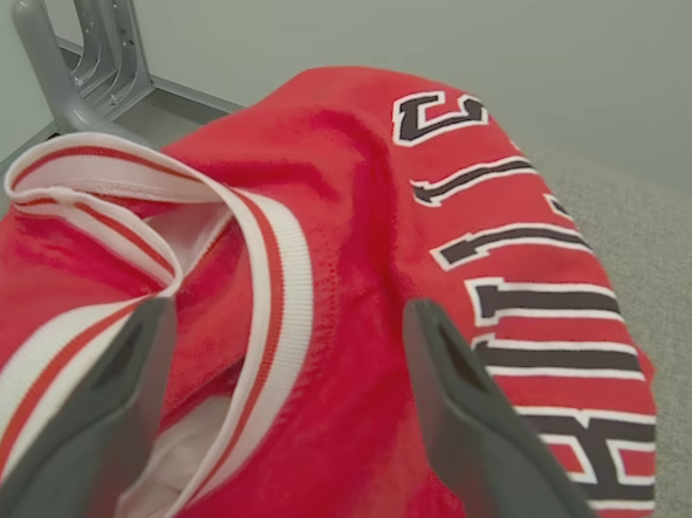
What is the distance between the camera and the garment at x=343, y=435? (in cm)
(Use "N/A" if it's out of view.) 13.9
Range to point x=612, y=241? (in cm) 29.8
